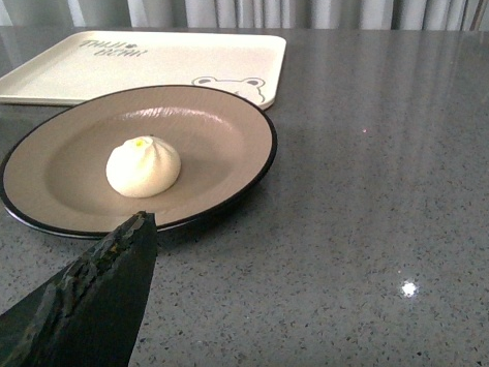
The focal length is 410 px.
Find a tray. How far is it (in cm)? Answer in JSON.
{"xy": [156, 60], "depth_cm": 64.1}
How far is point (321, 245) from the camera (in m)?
0.31
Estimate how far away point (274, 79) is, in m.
0.57
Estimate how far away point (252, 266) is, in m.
0.29
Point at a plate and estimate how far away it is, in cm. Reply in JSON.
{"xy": [64, 179], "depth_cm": 33.7}
